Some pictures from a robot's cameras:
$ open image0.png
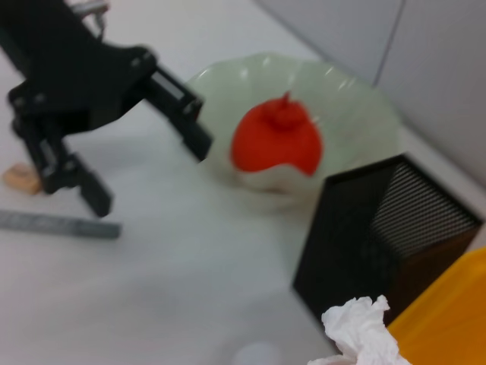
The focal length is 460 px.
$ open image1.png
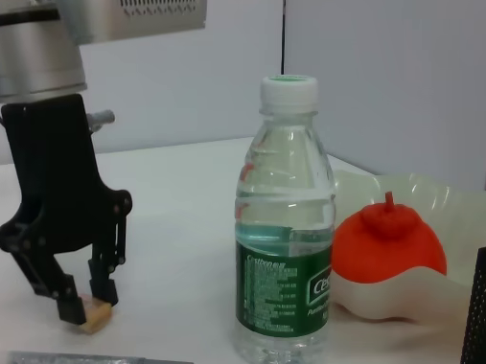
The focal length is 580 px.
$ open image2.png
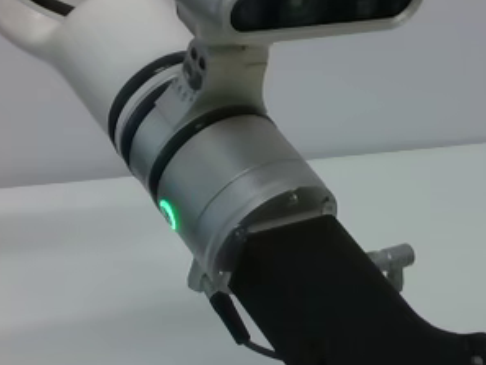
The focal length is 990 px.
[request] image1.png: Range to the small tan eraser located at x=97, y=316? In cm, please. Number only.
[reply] 39.8
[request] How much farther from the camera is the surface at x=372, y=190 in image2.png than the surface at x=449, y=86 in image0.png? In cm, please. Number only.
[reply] 28.4
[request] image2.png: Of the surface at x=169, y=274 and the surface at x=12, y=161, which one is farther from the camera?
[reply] surface at x=12, y=161
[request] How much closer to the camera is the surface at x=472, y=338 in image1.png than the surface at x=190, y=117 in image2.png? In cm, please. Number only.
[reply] 9.9
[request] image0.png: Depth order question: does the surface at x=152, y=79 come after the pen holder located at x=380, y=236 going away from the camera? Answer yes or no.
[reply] yes
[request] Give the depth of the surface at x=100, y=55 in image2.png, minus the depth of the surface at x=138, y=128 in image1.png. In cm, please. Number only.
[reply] -42.2
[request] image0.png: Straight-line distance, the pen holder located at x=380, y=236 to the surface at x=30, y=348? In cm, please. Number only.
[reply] 23.1
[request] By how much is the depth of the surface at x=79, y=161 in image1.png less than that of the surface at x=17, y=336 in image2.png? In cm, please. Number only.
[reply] 23.2
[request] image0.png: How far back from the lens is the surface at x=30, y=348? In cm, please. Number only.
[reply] 29.9
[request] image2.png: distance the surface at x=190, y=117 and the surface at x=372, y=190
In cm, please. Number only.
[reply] 42.0
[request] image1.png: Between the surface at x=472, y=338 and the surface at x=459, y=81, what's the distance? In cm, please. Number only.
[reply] 38.5
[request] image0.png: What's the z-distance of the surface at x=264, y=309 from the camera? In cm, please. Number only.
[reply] 34.2
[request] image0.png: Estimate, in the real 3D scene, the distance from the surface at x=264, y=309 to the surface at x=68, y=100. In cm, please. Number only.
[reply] 19.8
